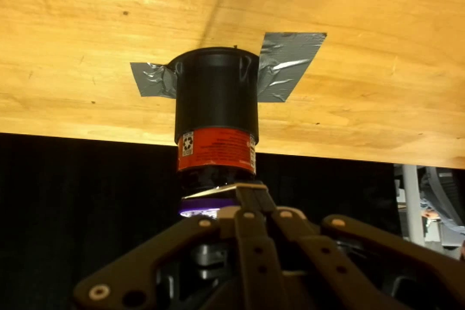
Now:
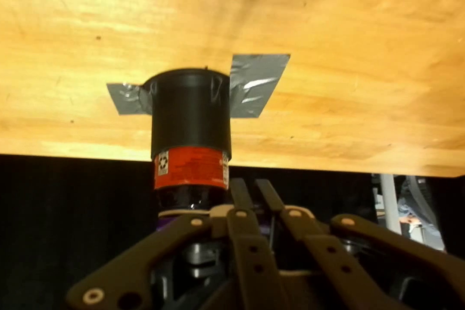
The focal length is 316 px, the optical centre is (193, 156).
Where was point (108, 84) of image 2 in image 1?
[132, 64]
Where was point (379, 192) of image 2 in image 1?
[401, 184]
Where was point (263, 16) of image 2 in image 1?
out of view
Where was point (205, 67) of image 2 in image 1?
[235, 46]
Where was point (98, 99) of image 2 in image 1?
[120, 79]
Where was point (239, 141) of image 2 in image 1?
[262, 126]
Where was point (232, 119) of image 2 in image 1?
[258, 102]
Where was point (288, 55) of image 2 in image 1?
[324, 34]
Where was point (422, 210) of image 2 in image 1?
[442, 204]
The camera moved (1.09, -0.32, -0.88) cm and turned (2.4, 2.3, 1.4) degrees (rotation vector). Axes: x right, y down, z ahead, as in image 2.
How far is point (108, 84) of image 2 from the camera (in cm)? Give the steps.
In image 1: (132, 64)
Lens distortion: small
Corrected for the turn = (132, 64) rotated by (-2.4, -2.3, -1.4) degrees = (117, 79)
Parallax in x = 117 - 108 = 9 px, too small to triangulate
Depth by eye ≈ 30.8 cm
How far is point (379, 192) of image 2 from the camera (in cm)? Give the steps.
In image 1: (401, 184)
Lens distortion: small
Corrected for the turn = (401, 184) rotated by (-2.4, -2.3, -1.4) degrees = (385, 192)
Parallax in x = 385 - 379 = 6 px, too small to triangulate
Depth by eye ≈ 87.9 cm
